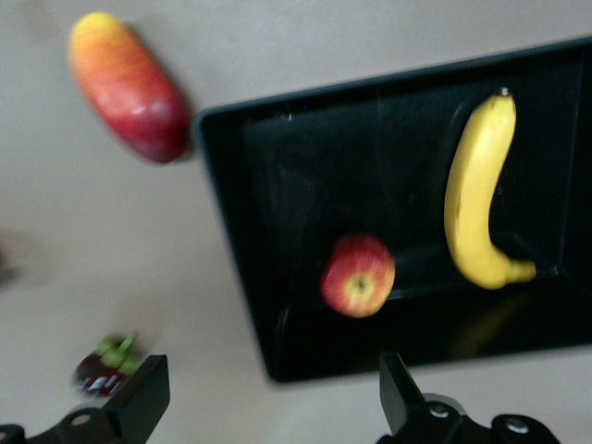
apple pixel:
[358, 276]
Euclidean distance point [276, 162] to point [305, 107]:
2 inches
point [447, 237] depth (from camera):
14 inches
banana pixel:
[476, 194]
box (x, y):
[232, 185]
